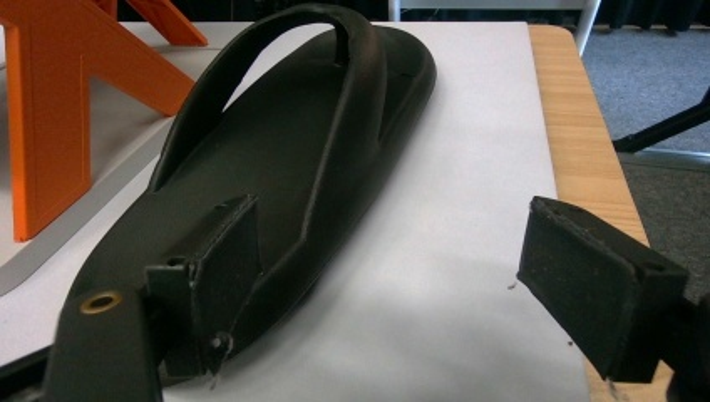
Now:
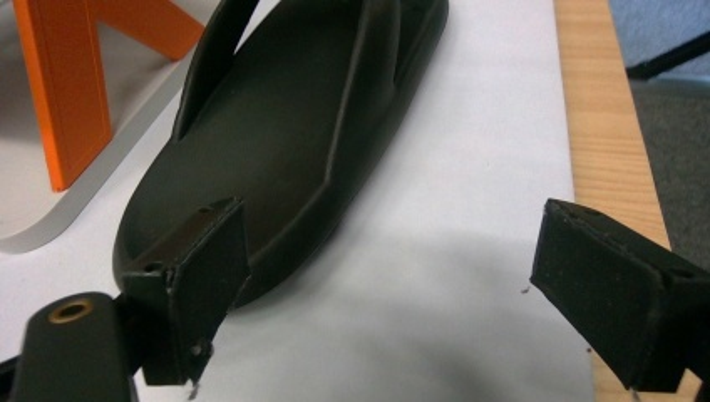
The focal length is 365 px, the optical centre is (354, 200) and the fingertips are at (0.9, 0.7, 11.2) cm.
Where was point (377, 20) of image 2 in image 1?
[362, 80]
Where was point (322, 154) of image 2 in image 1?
[300, 210]
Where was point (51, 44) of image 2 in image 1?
[37, 95]
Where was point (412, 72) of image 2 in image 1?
[398, 133]
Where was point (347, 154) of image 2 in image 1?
[326, 211]
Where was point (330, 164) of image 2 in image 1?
[307, 221]
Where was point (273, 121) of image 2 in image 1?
[255, 175]
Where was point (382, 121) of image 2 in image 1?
[365, 178]
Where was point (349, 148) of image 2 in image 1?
[328, 204]
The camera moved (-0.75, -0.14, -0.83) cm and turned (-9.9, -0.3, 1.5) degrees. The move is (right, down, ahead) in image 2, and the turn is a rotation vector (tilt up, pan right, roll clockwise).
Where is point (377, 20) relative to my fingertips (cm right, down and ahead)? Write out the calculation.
In image 1: (362, 80)
Lens distortion: small
With the camera's turn undone = (362, 80) rotated by (9.9, 0.3, -1.5) degrees = (360, 5)
Disparity in x = 360 - 377 = -17 px
Pixels from centre = 360 - 354 = 6 px
Depth = (focal length * move right - pixels from centre * move ahead) / disparity = (365 * (-0.75) - 6 * (-0.83)) / (-17) = (-273.75 - (-4.98)) / (-17) = -268.77 / (-17) = 15.8 cm
Right of the camera = (x - centre x) * depth / focal length = (377 - 354) * 15.8 / 365 = 1.0 cm
Down from the camera = (y - centre y) * depth / focal length = (20 - 200) * 15.8 / 365 = -7.8 cm
From the fingertips = (right, down, depth) - fingertips = (1.0, -7.8, 15.8) - (0.9, 0.7, 11.2) = (0.1, -8.5, 4.6) cm
Between the fingers? no
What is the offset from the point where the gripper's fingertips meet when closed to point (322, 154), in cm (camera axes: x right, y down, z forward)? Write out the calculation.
In image 1: (300, 210)
Lens distortion: small
With the camera's turn undone = (300, 210) rotated by (9.9, 0.3, -1.5) degrees = (301, 148)
Disparity in x = 301 - 322 = -21 px
Pixels from centre = 301 - 354 = -53 px
Depth = (focal length * move right - pixels from centre * move ahead) / disparity = (365 * (-0.75) - (-53) * (-0.83)) / (-21) = (-273.75 - 43.99) / (-21) = -317.74 / (-21) = 15.1 cm
Right of the camera = (x - centre x) * depth / focal length = (322 - 354) * 15.1 / 365 = -1.3 cm
Down from the camera = (y - centre y) * depth / focal length = (154 - 200) * 15.1 / 365 = -1.9 cm
From the fingertips = (right, down, depth) - fingertips = (-1.3, -1.9, 15.1) - (0.9, 0.7, 11.2) = (-2.2, -2.6, 3.9) cm
Between the fingers? no
